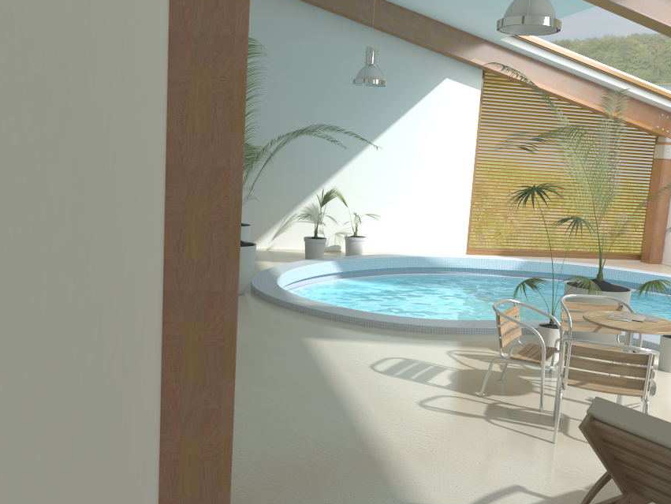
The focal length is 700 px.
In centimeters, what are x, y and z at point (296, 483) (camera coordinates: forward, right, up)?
(386, -22, -129)

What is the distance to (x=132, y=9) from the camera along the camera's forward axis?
889 millimetres

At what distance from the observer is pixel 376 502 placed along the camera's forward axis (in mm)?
3705

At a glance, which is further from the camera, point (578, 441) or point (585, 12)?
point (585, 12)

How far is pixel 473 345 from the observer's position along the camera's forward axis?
7.13 m

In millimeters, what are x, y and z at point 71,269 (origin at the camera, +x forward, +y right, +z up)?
(439, -166, -11)

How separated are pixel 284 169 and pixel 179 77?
10.5 metres

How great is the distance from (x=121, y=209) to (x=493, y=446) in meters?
4.18

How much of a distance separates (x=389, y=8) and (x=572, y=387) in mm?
8946

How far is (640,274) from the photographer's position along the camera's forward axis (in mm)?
12752

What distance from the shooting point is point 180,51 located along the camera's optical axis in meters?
2.69

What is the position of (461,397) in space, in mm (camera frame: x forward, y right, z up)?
(5473, 993, -1149)

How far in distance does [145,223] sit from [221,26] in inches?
63.3

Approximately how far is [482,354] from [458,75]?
26.8 feet

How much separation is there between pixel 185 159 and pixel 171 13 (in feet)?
1.78

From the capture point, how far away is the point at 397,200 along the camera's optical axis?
13715mm

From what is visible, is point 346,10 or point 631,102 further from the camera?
point 631,102

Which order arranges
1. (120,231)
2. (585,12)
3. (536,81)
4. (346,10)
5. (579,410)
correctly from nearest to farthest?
(120,231)
(579,410)
(346,10)
(536,81)
(585,12)

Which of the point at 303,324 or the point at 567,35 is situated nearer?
the point at 303,324

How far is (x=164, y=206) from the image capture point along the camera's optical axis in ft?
8.75

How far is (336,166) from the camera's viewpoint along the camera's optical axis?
1336 cm

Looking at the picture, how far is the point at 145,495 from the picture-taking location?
1609 millimetres

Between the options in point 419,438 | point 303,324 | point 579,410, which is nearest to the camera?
point 419,438
